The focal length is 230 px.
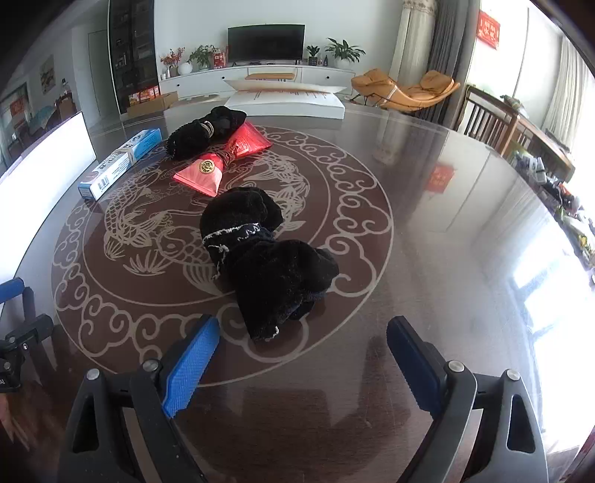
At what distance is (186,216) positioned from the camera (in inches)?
6.73

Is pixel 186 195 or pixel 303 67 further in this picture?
pixel 303 67

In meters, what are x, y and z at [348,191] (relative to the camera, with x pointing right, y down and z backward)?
(0.043, -0.058, -0.202)

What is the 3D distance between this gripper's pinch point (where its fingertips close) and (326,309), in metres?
0.015

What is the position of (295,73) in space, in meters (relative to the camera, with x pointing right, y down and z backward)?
(-0.072, -2.050, -1.990)

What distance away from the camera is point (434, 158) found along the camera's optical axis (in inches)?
11.24

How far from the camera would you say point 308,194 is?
0.195m

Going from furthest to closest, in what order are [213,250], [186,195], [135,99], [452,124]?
[135,99], [452,124], [186,195], [213,250]

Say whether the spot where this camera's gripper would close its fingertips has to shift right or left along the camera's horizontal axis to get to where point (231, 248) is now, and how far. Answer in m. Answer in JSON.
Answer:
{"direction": "left", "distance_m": 0.037}

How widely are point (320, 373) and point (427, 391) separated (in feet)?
0.188

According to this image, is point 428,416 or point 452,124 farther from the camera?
point 452,124

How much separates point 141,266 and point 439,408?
0.189 m

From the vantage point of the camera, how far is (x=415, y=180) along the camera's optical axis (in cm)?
23.1

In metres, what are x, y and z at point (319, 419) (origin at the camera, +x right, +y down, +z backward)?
(0.009, 0.081, -0.092)

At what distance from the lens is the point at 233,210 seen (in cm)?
12.5

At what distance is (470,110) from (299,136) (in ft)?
7.632

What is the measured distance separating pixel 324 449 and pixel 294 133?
0.328 m

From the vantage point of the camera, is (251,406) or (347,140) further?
(347,140)

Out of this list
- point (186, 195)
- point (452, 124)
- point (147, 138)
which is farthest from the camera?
point (452, 124)

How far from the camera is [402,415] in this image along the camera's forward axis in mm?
92

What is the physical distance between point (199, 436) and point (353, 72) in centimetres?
295.0

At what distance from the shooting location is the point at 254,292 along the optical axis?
0.334 feet

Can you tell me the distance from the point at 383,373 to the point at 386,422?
0.095 ft

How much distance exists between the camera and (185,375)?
0.238 feet

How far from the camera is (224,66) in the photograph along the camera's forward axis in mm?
1914

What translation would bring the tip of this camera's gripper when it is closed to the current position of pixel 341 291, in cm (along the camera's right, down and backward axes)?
(2.4, -1.4, -0.9)

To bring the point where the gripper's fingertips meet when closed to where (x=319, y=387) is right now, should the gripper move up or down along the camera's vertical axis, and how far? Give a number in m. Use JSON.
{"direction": "down", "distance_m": 0.031}
